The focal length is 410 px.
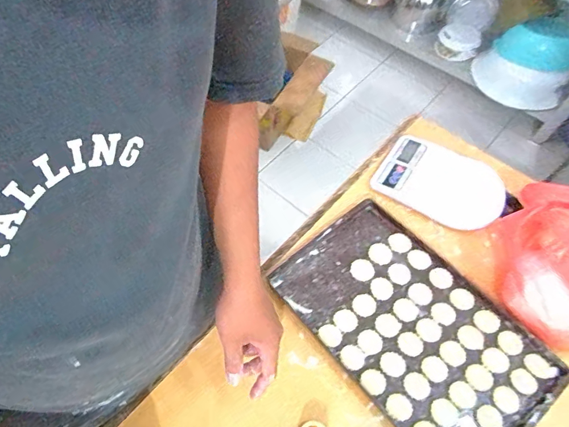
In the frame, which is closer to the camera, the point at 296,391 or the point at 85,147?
the point at 85,147

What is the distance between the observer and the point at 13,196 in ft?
0.547

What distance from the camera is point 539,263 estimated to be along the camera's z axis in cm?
62.9

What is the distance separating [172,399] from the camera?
0.558 meters

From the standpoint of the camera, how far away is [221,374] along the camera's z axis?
22.86 inches

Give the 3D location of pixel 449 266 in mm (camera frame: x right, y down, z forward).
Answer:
(255, 84, 701)

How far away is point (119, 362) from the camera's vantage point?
12.61 inches

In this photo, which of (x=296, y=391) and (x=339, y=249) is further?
(x=339, y=249)

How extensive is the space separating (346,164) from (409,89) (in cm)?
51.1

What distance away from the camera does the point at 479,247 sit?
727 millimetres

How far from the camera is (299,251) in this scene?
2.268ft

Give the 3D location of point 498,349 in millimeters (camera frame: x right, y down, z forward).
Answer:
(304, 200, 653)

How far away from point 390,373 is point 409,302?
114 millimetres

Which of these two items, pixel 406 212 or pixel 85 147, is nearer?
pixel 85 147

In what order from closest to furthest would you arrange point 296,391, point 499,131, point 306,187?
point 296,391 < point 306,187 < point 499,131

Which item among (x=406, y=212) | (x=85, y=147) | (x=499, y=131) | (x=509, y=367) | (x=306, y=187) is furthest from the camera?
(x=499, y=131)

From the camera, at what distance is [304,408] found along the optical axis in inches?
22.52

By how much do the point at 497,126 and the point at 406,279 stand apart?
161.8cm

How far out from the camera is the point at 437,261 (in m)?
0.702

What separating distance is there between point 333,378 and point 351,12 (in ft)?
6.252

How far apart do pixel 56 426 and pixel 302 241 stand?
0.442 meters

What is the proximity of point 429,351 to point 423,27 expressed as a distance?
1707mm

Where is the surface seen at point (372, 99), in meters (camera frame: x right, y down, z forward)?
(0.378, -0.511, 1.938)
